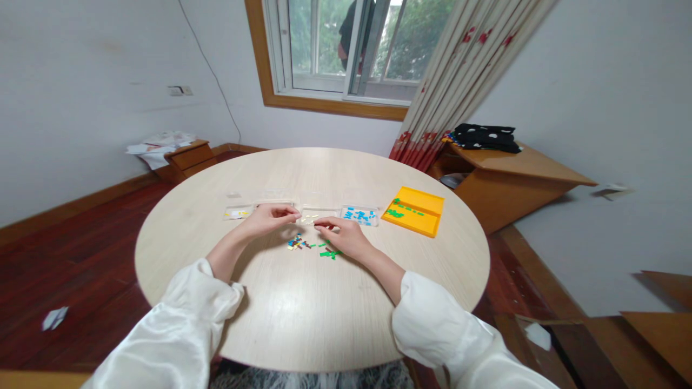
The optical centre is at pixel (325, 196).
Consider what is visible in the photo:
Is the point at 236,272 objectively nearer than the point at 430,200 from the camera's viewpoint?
Yes

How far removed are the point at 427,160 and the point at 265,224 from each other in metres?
1.846

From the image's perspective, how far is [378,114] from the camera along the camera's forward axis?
5.150ft

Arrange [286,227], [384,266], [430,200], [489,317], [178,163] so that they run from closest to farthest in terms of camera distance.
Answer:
[384,266] → [286,227] → [430,200] → [489,317] → [178,163]

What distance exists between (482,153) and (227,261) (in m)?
1.629

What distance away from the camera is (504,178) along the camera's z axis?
3.108 feet

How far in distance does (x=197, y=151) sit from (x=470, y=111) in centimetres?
229.0

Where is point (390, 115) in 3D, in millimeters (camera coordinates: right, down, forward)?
(585, -970, 1561)

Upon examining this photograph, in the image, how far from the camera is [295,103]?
1.609 m

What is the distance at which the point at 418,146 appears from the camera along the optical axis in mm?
1582

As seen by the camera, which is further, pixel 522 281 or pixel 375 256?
pixel 522 281

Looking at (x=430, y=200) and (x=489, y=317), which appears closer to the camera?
(x=430, y=200)

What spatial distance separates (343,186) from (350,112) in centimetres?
140.9

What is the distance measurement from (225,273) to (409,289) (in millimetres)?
262

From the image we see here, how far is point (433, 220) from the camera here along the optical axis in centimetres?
43.7

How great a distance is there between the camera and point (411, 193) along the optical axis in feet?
1.740

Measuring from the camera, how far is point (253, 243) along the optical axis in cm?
35.3

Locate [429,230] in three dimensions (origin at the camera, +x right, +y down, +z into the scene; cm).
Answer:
(24.5, 10.7, 40.8)

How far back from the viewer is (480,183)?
3.376ft

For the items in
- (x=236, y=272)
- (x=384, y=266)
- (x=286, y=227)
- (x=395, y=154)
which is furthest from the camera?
(x=395, y=154)

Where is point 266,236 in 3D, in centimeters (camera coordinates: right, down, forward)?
(-12.6, 11.5, 36.7)

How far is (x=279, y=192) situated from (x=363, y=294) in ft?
1.202

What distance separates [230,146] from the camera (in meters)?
2.424
